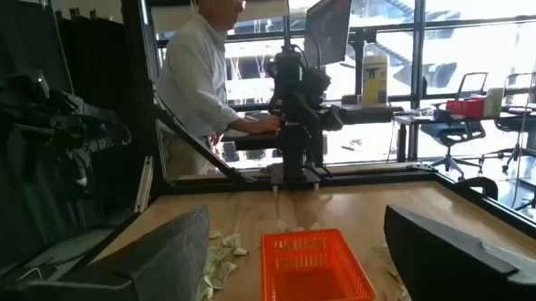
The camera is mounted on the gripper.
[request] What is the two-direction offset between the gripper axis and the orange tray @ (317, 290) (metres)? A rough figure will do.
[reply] Right: 0.05 metres, then down: 0.23 metres
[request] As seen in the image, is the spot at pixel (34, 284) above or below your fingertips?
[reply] Below
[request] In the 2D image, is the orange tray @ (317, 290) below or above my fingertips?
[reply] Below
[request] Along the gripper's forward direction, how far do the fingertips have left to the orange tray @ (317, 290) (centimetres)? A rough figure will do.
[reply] 20 centimetres
